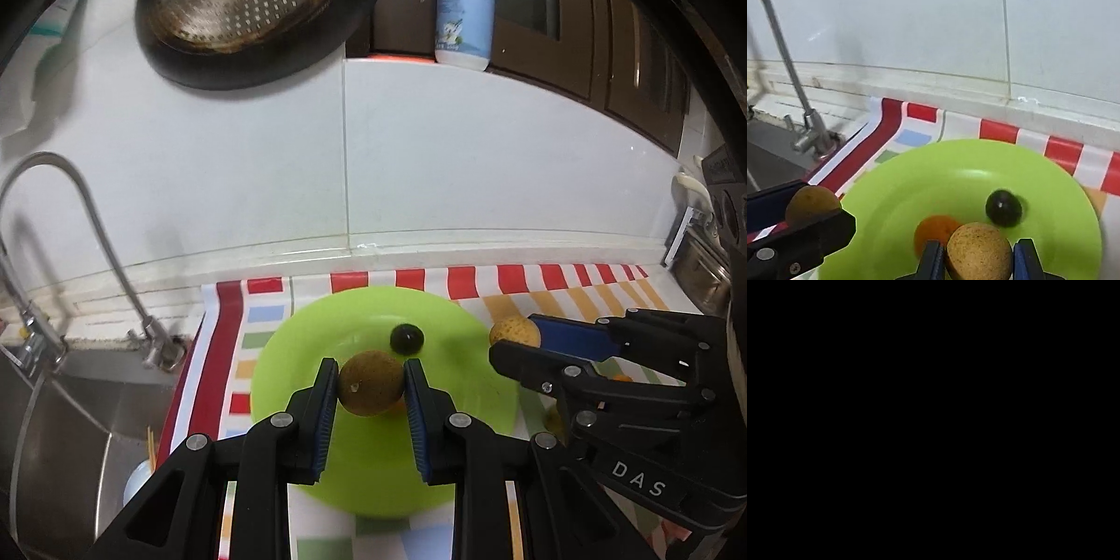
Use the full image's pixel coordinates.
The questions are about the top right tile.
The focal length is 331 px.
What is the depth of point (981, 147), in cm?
31.6
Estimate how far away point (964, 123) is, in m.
0.351
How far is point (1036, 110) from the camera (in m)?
0.315
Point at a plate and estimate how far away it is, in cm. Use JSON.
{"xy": [1059, 220], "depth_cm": 25.0}
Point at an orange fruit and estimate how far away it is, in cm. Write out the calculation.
Location: (936, 230)
Edge pixels: (913, 241), (958, 221)
Span in pixels = √((958 - 913)² + (241 - 221)²) = 49 px
True span ≈ 3.5 cm
Depth = focal length · true span / span in pixels = 331 · 3.5 / 49 = 23.6 cm
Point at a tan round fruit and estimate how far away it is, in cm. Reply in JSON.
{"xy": [978, 257], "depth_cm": 11.0}
